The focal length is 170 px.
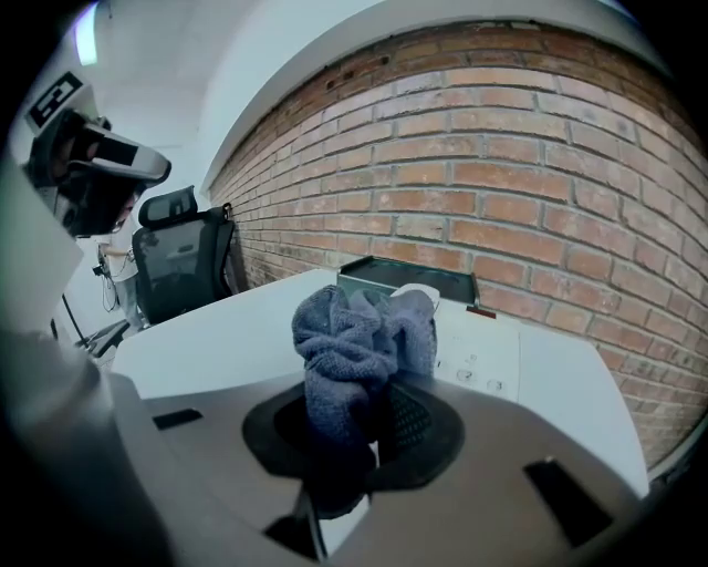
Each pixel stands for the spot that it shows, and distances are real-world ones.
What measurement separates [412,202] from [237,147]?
1304 millimetres

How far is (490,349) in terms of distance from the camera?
13.5 centimetres

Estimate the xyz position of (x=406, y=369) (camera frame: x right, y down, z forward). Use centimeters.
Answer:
(3.1, 5.4, 9.7)

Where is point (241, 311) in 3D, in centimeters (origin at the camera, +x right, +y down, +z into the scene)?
(-25.1, 6.2, 31.9)

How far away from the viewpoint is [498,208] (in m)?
0.24

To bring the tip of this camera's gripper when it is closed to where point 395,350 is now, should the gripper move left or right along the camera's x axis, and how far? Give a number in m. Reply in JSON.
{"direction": "right", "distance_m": 0.029}

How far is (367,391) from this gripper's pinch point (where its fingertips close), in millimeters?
32

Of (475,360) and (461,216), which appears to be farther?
(461,216)

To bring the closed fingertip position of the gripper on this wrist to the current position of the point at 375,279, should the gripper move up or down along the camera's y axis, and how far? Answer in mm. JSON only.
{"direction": "up", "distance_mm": 59}

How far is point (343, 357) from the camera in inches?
3.04

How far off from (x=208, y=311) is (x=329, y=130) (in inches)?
23.61

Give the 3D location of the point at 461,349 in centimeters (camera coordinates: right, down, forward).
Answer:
(10.2, 6.5, 14.2)

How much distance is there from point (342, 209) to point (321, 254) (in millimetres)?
178

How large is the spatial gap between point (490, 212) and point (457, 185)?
0.272 ft

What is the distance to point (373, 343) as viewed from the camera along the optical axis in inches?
3.43

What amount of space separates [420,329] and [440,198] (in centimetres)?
31.8

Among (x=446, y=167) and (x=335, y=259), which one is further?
(x=335, y=259)

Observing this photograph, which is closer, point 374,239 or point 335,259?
point 374,239

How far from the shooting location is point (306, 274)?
54.7 cm

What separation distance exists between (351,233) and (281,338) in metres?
0.34

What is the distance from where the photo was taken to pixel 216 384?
0.512 ft

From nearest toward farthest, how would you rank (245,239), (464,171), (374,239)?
(464,171) < (374,239) < (245,239)

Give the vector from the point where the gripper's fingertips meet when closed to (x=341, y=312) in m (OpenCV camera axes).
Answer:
(-0.002, -0.036, -0.013)

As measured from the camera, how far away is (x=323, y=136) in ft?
1.38

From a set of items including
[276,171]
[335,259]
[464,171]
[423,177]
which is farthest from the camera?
[276,171]

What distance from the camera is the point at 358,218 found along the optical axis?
43.9 cm

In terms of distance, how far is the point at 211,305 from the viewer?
334mm
